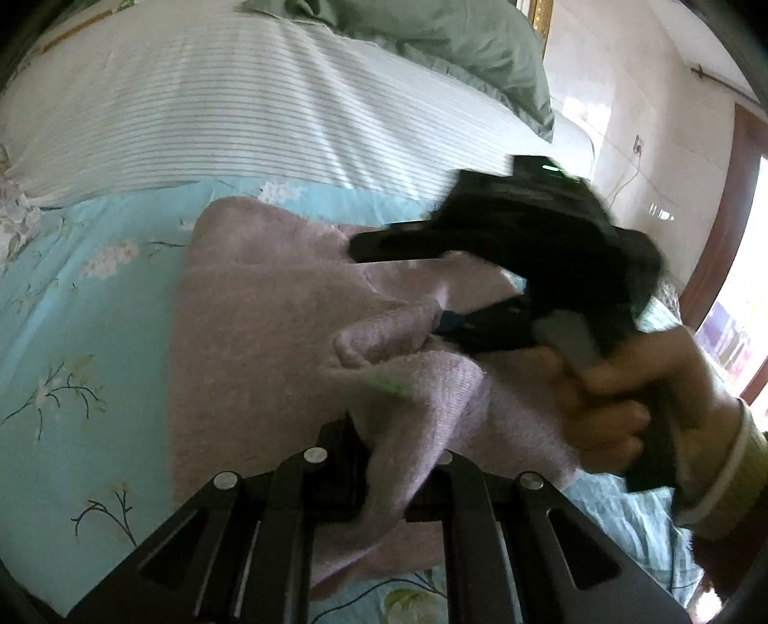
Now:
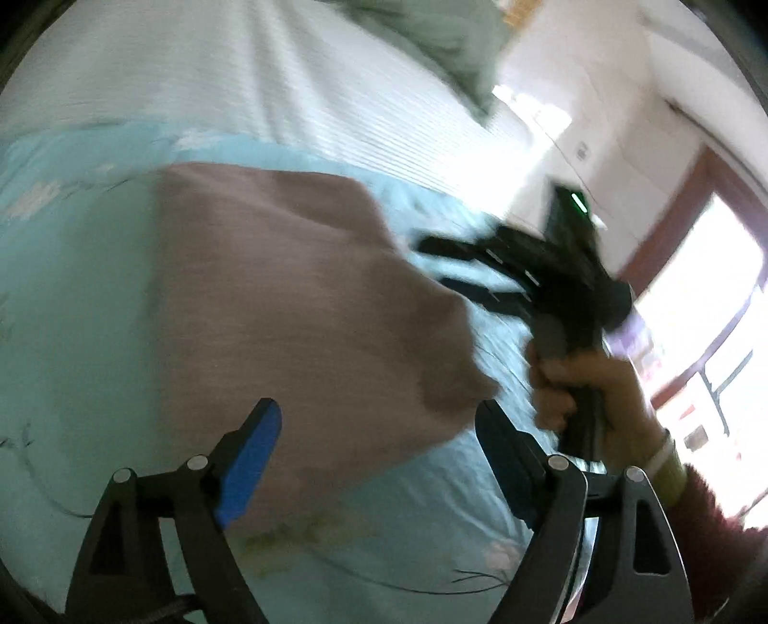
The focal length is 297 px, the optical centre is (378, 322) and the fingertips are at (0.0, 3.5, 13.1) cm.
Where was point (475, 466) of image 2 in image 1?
[609, 495]
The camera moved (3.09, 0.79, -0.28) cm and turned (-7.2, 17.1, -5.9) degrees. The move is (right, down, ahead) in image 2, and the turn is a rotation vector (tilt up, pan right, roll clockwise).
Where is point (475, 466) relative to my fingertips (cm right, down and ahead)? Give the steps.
Same point in image 1: (609, 495)
Lens distortion: too large to triangulate
Estimated depth: about 19.5 cm
Right of the camera: about 7.3 cm
Down from the camera: about 10.8 cm
From the fingertips = (right, down, depth) - fingertips = (7.3, 10.8, 19.5) - (0.0, 3.5, 13.1) = (7.3, 7.3, 6.4) cm
Between the fingers? no
